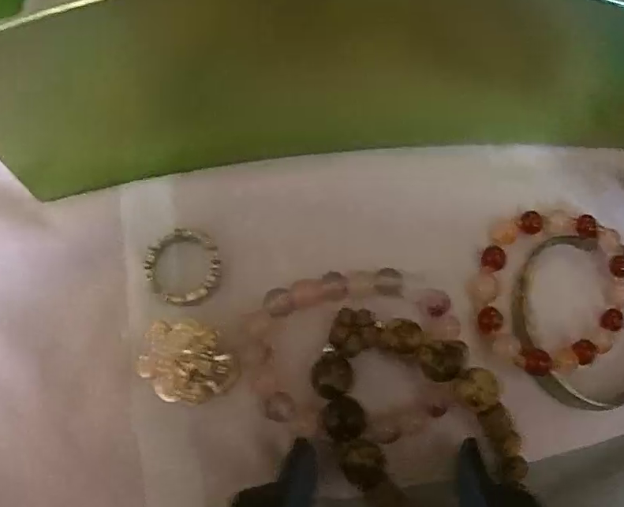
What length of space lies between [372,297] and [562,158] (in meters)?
0.09

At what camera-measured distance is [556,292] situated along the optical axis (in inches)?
5.41

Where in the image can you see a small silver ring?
(181, 265)

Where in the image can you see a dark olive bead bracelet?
[383,394]

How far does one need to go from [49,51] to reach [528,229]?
13.9 cm

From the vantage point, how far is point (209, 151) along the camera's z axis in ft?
0.44

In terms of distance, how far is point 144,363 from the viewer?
12.1 centimetres

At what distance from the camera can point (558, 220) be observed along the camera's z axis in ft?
0.47

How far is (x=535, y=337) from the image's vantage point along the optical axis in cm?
13.1

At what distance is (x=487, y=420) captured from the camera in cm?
12.0

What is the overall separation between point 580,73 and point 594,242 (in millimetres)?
58

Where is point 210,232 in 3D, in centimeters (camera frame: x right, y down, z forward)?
(-2.9, -0.6, 13.7)

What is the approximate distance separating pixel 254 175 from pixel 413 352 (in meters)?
0.07

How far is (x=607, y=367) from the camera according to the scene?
130mm

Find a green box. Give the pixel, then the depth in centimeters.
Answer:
(368, 71), 11.2 centimeters

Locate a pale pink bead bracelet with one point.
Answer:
[294, 300]

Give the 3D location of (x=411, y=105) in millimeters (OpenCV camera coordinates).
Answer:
(26, -42, 128)

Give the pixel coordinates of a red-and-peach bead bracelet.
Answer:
[554,289]

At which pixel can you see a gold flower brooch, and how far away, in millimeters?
(187,362), 122 millimeters

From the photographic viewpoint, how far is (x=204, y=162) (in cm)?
14.0

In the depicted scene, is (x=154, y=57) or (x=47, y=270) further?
(x=47, y=270)

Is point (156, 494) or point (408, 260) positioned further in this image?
point (408, 260)
